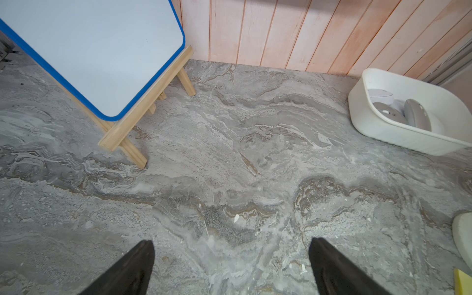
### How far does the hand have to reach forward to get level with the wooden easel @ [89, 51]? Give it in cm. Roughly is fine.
15 centimetres

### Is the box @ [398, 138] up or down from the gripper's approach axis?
Down

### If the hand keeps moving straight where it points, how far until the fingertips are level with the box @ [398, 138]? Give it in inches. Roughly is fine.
10 inches

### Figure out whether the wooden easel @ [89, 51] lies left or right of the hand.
Left

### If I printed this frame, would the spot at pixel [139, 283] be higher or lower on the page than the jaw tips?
Lower

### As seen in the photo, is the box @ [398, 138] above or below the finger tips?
Above

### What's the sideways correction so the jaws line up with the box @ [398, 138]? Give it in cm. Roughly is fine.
35 centimetres to the right

